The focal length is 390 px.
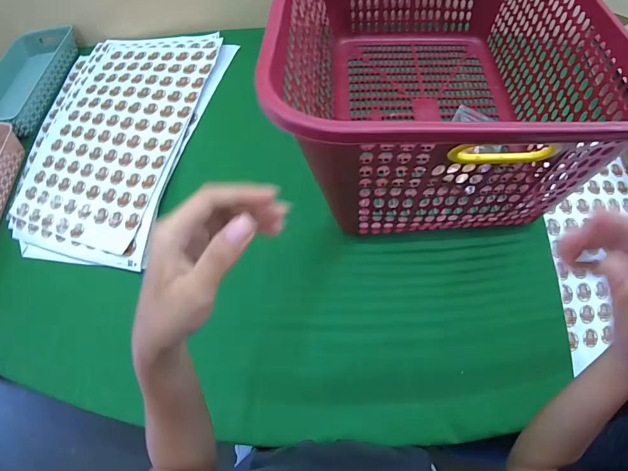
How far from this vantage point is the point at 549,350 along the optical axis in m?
0.498

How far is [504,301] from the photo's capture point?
52.3 cm

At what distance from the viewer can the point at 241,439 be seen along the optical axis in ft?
1.551

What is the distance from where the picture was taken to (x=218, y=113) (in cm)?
68.5

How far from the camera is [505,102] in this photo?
633 millimetres

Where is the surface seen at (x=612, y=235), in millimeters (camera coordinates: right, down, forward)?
(169, 8, 177)

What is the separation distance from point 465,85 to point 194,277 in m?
0.658

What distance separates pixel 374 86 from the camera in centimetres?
68.3

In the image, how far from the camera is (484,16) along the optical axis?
0.649 metres

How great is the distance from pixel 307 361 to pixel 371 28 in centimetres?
64.7

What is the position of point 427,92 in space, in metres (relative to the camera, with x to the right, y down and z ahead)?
(0.207, -0.259, 0.664)

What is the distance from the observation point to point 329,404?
0.488 meters

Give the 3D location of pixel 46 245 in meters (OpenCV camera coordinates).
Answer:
(-0.483, 0.042, 0.591)

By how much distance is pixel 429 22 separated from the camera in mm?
703
